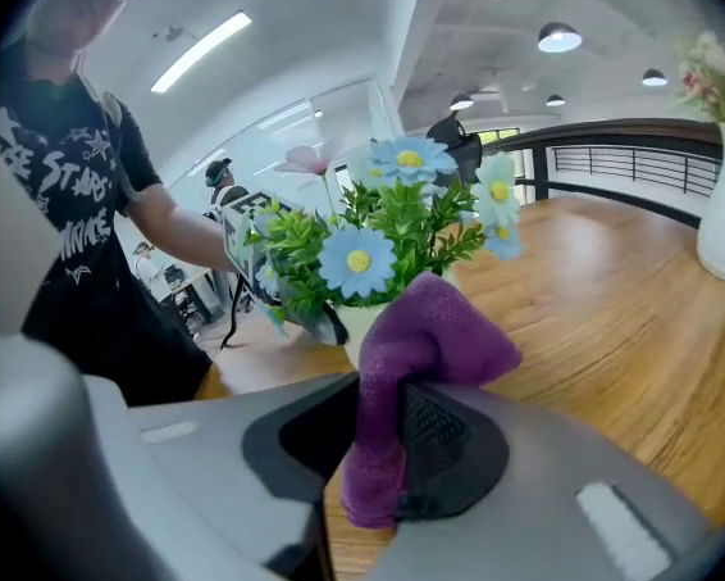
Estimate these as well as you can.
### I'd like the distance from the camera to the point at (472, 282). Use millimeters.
Roughly 238 millimeters

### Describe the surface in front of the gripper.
It is a brown wooden tabletop with visible grain.

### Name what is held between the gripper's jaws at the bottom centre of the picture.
A purple cloth

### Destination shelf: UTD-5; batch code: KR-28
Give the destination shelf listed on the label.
UTD-5

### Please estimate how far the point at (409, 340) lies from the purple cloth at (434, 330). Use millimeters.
Roughly 15 millimeters

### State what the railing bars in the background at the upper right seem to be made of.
Dark metal

